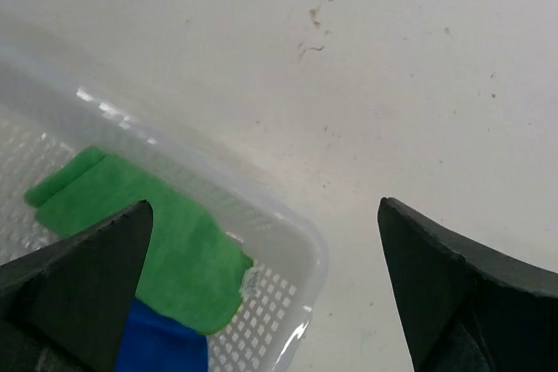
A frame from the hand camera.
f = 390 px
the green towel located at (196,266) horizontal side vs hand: left
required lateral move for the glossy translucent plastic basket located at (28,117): left
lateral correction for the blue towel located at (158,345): left
